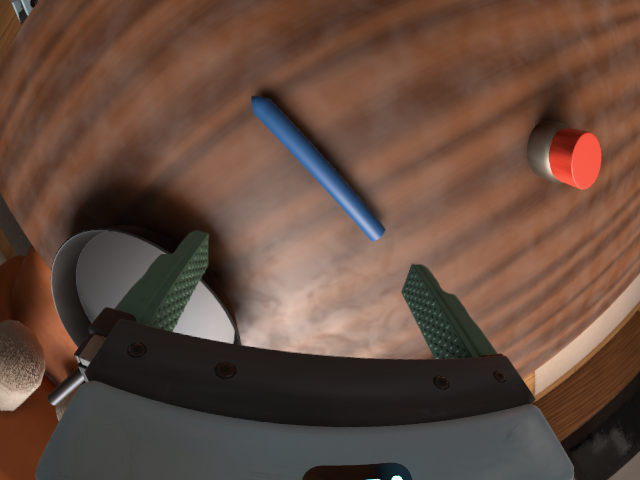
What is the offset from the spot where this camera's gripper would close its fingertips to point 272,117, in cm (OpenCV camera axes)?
(-2.9, -10.0, 3.7)

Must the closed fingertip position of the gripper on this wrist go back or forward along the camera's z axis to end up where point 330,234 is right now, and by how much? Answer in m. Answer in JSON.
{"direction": "forward", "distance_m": 0.094}

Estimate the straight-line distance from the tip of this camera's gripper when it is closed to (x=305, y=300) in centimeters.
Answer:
12.9

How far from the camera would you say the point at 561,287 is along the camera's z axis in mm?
298

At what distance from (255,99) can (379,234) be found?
0.142 metres

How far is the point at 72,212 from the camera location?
21.8 cm

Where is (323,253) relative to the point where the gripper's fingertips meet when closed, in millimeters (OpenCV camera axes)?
(8, -2, 101)

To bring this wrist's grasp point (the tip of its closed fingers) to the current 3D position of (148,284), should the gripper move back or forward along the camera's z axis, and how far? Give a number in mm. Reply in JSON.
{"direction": "back", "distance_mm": 62}

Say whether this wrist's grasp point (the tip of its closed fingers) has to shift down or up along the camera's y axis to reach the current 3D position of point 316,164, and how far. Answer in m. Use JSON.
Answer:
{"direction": "up", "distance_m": 0.069}

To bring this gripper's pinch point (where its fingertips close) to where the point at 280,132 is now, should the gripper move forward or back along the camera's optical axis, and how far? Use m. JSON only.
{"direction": "forward", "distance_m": 0.042}

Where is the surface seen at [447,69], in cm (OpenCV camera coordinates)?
(10.5, -14.0, 19.1)

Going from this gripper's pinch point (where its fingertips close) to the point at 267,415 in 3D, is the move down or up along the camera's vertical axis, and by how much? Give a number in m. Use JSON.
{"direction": "down", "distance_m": 0.019}

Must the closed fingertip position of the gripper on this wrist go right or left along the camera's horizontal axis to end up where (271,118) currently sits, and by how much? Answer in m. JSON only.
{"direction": "left", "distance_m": 0.029}

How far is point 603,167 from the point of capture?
0.229m

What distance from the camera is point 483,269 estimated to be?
0.894 feet

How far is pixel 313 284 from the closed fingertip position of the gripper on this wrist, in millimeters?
117

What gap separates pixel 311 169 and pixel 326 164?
12 millimetres

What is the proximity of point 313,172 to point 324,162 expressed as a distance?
0.011 meters

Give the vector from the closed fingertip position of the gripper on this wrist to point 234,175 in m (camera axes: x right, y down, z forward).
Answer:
(-0.064, -0.065, 0.068)

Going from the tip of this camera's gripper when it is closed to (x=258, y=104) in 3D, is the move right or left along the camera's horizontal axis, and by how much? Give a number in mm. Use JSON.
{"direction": "left", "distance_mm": 39}
